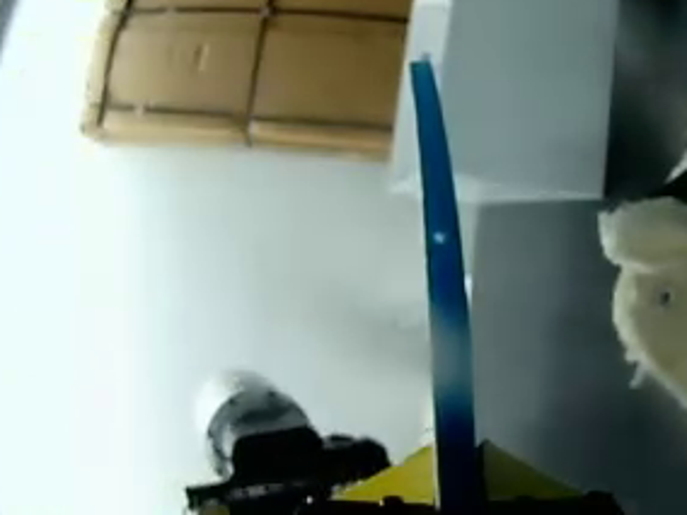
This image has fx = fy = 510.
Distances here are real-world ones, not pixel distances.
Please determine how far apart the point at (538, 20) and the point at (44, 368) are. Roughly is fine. 191cm
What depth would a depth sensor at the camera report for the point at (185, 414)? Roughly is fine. 164cm
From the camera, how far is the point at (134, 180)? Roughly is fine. 162cm
